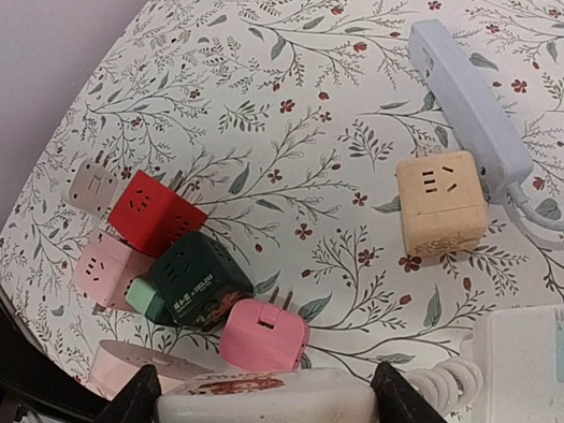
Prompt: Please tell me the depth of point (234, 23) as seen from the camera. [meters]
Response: 0.447

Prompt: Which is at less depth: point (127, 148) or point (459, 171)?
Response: point (459, 171)

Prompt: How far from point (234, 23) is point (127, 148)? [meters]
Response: 0.221

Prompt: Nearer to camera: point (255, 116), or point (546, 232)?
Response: point (546, 232)

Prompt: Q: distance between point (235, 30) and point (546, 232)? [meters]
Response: 0.423

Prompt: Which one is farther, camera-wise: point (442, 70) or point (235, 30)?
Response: point (235, 30)

